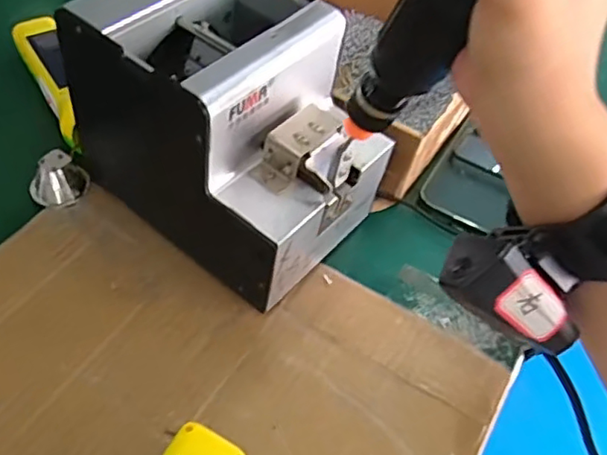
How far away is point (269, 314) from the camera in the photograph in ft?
1.299

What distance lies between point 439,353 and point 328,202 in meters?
0.124

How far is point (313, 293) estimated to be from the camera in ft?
1.356

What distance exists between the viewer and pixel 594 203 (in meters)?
0.262

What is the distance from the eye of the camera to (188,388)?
35.5 cm

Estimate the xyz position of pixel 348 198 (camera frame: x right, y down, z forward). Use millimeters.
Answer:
(28, -18, 391)

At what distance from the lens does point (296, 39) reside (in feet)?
1.166

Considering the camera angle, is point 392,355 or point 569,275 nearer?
point 569,275

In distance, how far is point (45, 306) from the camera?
380 mm

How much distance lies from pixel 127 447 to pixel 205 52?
246 mm

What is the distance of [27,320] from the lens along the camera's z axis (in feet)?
1.219

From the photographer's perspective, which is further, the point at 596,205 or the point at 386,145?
the point at 386,145

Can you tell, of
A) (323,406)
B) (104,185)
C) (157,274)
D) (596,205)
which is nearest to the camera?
(596,205)

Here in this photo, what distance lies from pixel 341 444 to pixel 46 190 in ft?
0.913

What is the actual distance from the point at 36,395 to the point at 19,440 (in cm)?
2.8

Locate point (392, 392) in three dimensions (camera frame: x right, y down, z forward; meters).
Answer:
(0.055, 0.104, 0.373)

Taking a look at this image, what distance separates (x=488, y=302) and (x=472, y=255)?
0.022 m

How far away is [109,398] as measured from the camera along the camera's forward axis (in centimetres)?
34.3

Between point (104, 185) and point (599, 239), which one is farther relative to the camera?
point (104, 185)

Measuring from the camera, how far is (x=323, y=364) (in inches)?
14.89

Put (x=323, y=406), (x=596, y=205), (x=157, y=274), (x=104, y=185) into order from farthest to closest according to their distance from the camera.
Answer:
(x=104, y=185) > (x=157, y=274) > (x=323, y=406) > (x=596, y=205)

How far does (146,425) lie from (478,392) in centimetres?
20.8

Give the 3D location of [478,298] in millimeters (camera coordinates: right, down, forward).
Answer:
(78, 33, 274)
